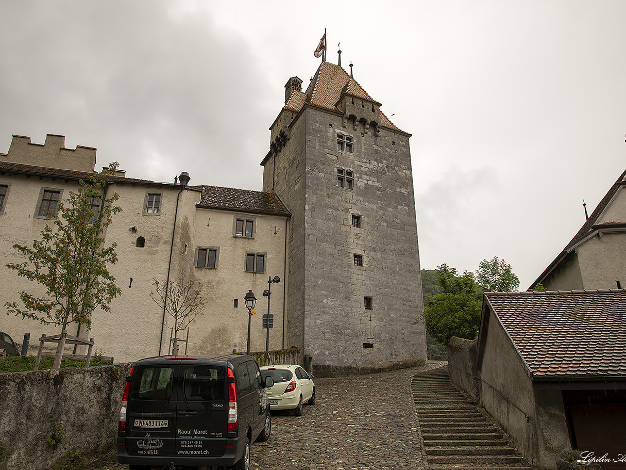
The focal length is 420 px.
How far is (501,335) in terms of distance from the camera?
9929 millimetres

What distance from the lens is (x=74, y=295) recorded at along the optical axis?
11.7 m

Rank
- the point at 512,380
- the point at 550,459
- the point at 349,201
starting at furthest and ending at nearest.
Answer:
the point at 349,201 → the point at 512,380 → the point at 550,459

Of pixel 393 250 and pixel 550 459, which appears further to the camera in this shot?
pixel 393 250

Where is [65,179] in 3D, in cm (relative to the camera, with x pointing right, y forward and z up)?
(-1264, 2108, 285)

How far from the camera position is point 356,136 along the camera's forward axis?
90.5 ft

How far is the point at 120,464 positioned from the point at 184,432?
167cm

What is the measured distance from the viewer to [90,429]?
6941 mm

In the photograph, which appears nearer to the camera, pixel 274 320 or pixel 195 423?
pixel 195 423

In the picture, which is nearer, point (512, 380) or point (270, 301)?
point (512, 380)

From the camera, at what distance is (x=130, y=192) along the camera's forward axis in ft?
71.0

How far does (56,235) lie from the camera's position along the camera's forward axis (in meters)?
12.3

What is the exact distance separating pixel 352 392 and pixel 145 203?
1407 cm

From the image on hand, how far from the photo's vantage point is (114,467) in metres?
6.64

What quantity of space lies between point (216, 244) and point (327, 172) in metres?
8.05

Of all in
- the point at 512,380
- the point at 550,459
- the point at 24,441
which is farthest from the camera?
the point at 512,380

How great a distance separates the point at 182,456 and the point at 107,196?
18885mm

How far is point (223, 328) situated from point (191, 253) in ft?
14.8

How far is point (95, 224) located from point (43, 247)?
149 cm

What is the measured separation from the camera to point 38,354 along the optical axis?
960 centimetres

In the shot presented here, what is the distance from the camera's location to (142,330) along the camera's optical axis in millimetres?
19329

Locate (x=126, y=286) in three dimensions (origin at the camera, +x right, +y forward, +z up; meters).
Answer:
(-8.98, 19.89, -2.45)

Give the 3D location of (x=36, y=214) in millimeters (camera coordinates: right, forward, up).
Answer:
(-13676, 20416, 999)
